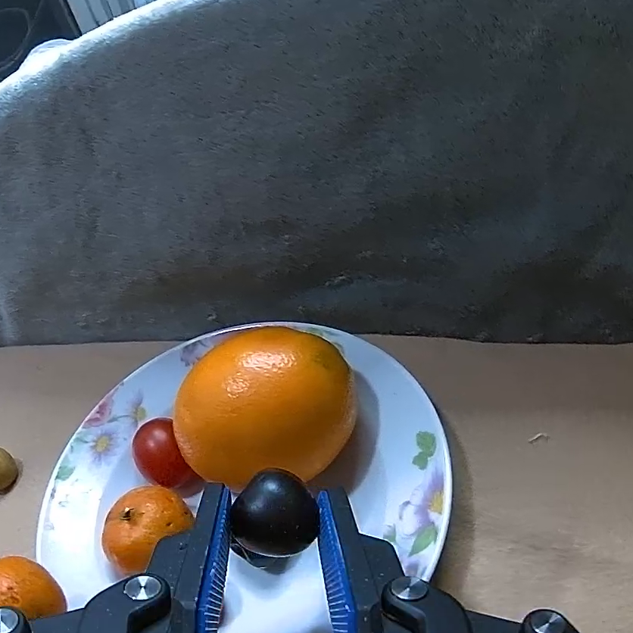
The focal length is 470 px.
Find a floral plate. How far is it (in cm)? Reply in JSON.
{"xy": [394, 469], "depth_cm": 17.2}
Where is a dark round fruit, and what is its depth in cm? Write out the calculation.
Position in the image: (272, 519)
Endpoints: (245, 488), (305, 548)
Size in pixels = √((305 - 245)² + (548 - 488)²) = 85 px
Real size ≈ 2.2 cm
Distance = focal length × real size / size in pixels = 470 × 2.2 / 85 = 12.2 cm
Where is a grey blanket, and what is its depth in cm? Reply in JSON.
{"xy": [456, 133], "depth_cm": 14.6}
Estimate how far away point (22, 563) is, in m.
0.129
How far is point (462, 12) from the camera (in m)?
0.109
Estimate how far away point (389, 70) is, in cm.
13.5
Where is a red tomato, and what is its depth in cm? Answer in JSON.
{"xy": [154, 447], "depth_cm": 20.4}
